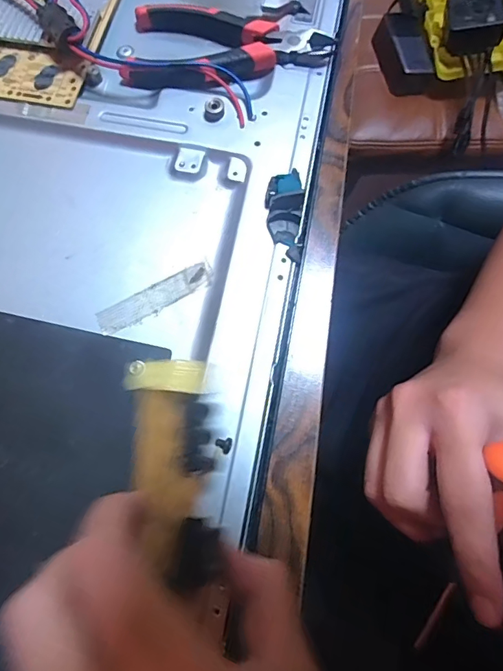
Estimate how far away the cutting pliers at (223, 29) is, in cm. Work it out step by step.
Edge pixels: (128, 84), (336, 41)
Real size across the line of sight ≈ 16.0 cm
Size in the image = √((336 − 128)² + (84 − 41)²) = 212 px
Focal length ≈ 450 px
Depth = focal length × real size ÷ size in the image = 450 × 16.0 ÷ 212 = 34.0 cm
